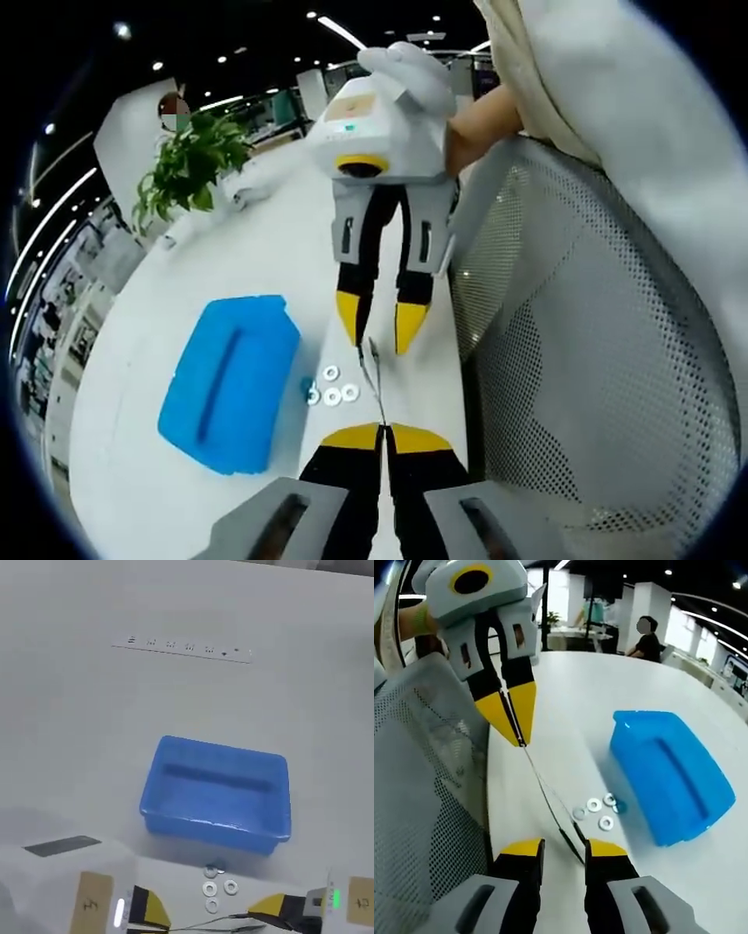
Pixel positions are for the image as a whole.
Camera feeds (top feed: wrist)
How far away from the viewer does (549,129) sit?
130 mm

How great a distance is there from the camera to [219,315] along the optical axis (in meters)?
0.244

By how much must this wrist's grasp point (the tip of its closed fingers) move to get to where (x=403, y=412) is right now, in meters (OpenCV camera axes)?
(0.008, 0.030, 0.070)

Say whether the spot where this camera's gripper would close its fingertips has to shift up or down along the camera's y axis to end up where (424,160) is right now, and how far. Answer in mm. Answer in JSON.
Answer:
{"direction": "up", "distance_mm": 132}

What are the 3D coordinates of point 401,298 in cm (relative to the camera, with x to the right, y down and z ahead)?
(0.9, -0.3, 17.1)

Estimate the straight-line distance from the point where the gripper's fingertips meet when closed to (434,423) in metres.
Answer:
0.076

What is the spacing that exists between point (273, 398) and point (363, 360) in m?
0.092

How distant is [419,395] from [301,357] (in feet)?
0.403

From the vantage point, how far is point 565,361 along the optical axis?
14.2 centimetres

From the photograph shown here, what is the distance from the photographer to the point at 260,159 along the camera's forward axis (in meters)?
1.145

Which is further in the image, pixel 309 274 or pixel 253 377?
pixel 309 274

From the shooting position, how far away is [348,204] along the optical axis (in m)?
0.165

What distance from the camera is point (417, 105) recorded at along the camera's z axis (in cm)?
9.0

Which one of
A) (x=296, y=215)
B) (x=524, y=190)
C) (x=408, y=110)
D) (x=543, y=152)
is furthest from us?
(x=296, y=215)

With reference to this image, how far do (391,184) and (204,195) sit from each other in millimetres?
573

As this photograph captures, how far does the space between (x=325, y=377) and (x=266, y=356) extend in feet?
0.257

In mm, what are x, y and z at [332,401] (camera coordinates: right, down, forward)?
(-49, 86, 199)

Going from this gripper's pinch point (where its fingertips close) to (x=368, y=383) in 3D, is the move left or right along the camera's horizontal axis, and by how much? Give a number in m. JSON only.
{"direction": "left", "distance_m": 0.021}

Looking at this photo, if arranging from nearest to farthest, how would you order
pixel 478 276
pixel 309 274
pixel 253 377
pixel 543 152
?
pixel 543 152 < pixel 253 377 < pixel 478 276 < pixel 309 274

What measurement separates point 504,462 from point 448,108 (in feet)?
0.780

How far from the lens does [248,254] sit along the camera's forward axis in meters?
0.392

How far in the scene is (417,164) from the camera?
0.112m

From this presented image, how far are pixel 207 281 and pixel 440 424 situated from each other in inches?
17.77

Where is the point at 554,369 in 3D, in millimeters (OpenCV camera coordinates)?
(123, 49, 150)

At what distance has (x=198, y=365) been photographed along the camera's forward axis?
0.680 ft

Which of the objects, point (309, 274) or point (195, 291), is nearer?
point (309, 274)

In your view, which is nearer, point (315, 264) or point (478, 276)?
point (478, 276)
